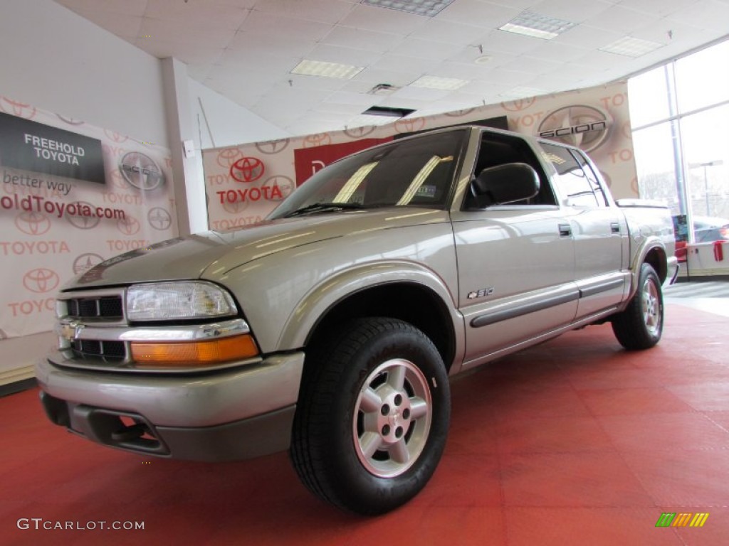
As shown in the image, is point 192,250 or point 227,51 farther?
point 227,51

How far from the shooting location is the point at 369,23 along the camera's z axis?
280 inches

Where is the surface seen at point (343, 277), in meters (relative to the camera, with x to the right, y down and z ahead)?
(-0.07, 0.02, 1.53)

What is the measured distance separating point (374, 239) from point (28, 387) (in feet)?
14.6

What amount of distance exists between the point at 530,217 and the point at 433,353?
1.02 meters

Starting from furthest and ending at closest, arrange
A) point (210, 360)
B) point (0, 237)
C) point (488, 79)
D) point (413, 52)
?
point (488, 79) → point (413, 52) → point (0, 237) → point (210, 360)

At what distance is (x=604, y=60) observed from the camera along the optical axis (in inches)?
382

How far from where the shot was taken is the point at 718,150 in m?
9.57

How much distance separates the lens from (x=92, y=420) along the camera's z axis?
1443mm

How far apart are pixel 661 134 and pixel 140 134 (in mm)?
10805

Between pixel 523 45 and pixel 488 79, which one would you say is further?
pixel 488 79

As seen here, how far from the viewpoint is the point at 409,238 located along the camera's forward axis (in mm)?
1788

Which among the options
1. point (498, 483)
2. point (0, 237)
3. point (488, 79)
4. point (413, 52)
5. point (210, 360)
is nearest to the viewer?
point (210, 360)

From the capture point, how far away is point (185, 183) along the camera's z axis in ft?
23.8

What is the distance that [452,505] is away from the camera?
5.55 ft

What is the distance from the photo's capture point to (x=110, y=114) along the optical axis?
20.5 feet

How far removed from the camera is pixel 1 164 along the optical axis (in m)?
4.37

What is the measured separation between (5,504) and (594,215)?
3455mm

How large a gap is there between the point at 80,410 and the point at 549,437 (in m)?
1.98

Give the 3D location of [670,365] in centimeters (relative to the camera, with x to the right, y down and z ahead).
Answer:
(213, 65, 321)

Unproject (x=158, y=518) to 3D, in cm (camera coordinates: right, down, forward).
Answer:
(-80, 96, 180)

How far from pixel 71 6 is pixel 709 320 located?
810 cm

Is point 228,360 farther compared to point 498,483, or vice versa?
point 498,483
